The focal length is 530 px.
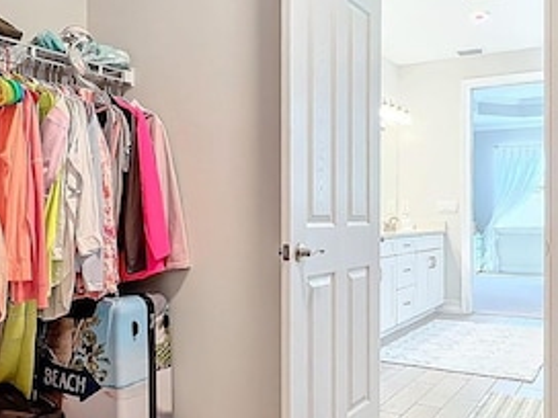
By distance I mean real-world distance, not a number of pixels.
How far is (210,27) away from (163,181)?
2.09 ft

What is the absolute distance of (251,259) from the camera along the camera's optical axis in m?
2.08

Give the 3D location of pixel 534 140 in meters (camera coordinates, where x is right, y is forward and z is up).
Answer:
(4.23, 8.17, 1.12)

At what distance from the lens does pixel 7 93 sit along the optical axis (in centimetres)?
182

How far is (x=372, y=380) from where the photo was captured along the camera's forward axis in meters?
2.24

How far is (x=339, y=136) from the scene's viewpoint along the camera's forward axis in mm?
2049

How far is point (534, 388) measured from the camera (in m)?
2.91

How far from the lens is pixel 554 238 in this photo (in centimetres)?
187

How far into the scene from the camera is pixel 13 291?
5.99 feet

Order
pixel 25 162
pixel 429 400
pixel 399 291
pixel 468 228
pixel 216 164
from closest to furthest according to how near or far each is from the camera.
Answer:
pixel 25 162, pixel 216 164, pixel 429 400, pixel 399 291, pixel 468 228

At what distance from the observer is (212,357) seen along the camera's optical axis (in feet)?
7.12

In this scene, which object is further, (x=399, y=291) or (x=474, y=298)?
(x=474, y=298)

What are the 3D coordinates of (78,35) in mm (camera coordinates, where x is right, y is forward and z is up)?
(-733, 2210, 659)

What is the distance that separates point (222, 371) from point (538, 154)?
7400 millimetres

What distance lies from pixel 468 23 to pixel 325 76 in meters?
2.92

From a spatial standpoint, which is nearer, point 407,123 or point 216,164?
point 216,164

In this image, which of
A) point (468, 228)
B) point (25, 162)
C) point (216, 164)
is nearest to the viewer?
point (25, 162)

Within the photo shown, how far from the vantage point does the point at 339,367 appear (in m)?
2.02

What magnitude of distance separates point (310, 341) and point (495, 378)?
6.27 feet

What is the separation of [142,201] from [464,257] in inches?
159

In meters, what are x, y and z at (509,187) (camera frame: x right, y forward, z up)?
(3.84, 8.25, 0.35)

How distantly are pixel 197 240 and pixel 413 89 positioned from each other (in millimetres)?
3999
